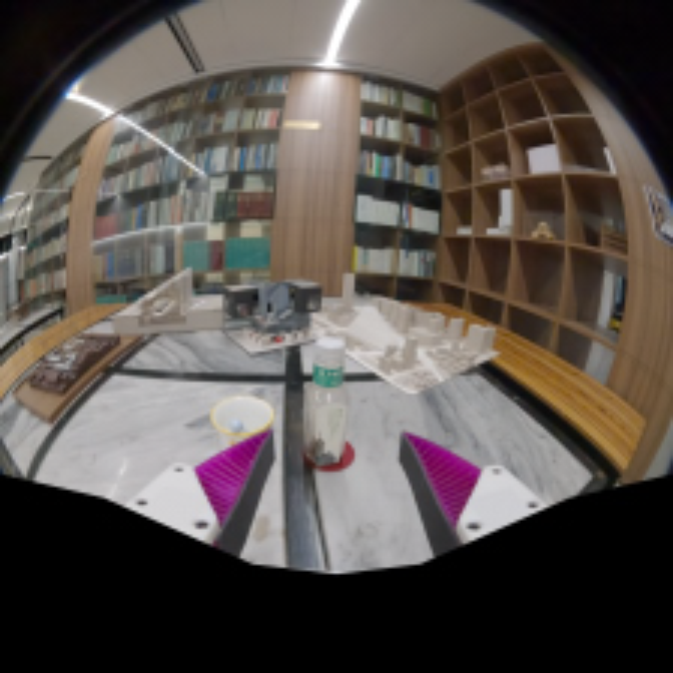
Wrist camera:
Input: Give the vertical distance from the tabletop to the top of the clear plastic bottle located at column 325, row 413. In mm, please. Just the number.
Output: 212
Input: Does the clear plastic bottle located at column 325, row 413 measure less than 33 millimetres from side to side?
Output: no
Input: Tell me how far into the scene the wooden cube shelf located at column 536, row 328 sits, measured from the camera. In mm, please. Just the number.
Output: 1871
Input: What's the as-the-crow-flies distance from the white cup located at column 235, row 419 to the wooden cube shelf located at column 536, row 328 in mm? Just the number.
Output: 2479
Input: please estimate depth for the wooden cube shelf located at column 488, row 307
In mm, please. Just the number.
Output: 2295
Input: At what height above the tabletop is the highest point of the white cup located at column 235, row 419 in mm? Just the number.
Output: 109
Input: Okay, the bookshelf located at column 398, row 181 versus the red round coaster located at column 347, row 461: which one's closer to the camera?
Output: red round coaster
